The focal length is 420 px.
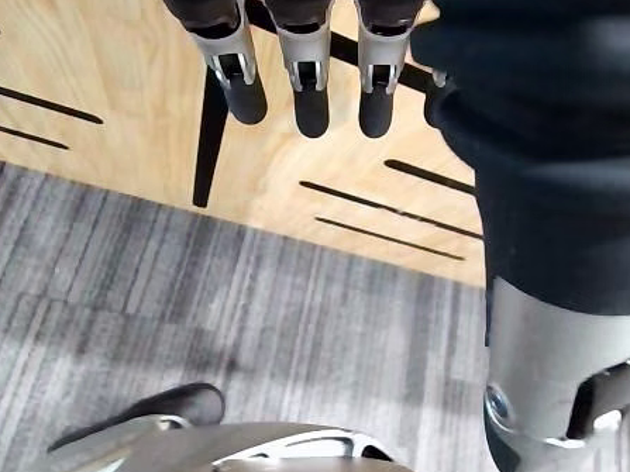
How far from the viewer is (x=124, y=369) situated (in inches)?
23.52

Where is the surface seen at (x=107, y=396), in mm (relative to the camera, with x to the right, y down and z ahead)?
(-266, 208, 582)

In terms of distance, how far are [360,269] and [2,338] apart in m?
0.504

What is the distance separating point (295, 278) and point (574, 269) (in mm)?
658

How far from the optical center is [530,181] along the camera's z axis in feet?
0.194

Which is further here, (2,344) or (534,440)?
(2,344)

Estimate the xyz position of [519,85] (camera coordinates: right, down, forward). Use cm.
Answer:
(2.7, -2.0, 5.4)

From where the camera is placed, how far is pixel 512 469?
0.309 feet

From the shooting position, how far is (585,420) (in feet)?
0.258

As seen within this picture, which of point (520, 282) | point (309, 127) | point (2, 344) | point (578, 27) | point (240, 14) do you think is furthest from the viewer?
point (2, 344)

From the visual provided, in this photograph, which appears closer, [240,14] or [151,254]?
[240,14]

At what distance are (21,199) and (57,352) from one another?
20.7cm

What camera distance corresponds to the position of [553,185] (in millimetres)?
57

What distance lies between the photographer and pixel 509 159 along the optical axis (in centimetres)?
6.0

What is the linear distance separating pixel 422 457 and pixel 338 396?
0.187 meters

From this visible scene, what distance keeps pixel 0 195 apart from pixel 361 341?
55.7 centimetres

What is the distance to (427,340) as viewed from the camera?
0.767m

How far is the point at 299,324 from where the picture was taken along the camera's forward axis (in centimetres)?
70.0

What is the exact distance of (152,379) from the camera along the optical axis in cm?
60.5

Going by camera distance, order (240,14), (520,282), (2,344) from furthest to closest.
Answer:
1. (2,344)
2. (240,14)
3. (520,282)

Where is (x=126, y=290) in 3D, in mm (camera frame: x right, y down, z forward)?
(-260, 76, 621)

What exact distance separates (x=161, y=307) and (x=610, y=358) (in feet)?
2.054

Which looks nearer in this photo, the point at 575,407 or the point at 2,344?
the point at 575,407
